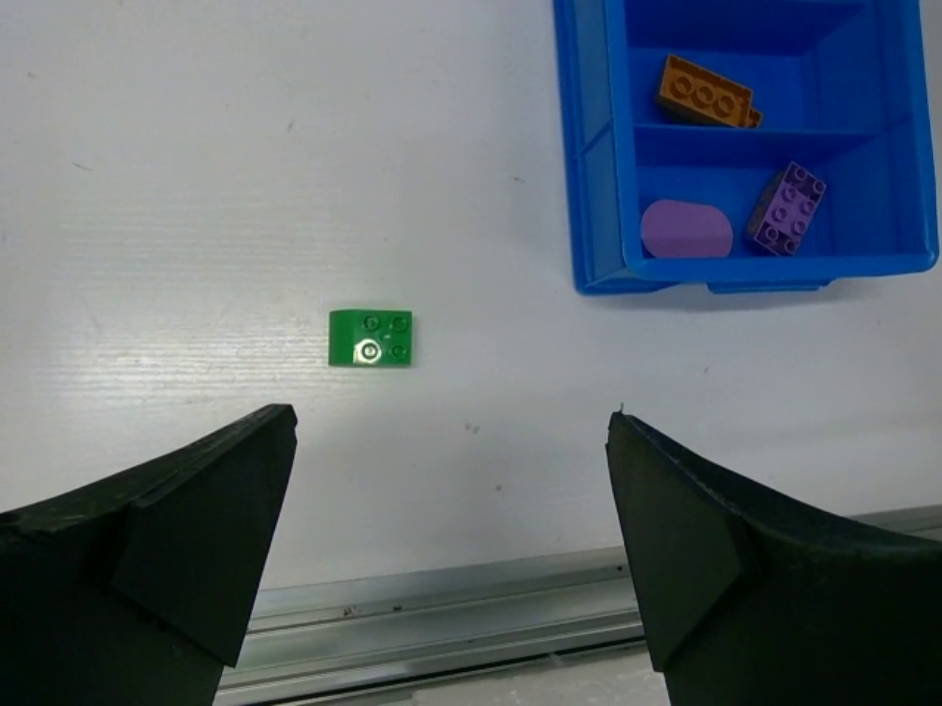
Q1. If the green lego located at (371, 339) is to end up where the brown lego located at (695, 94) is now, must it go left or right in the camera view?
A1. Right

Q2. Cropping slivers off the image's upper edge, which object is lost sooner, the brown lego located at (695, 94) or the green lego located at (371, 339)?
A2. The brown lego

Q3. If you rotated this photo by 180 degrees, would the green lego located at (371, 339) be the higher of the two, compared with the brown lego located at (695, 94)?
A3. Yes

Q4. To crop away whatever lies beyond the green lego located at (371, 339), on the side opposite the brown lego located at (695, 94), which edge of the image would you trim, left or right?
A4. Left

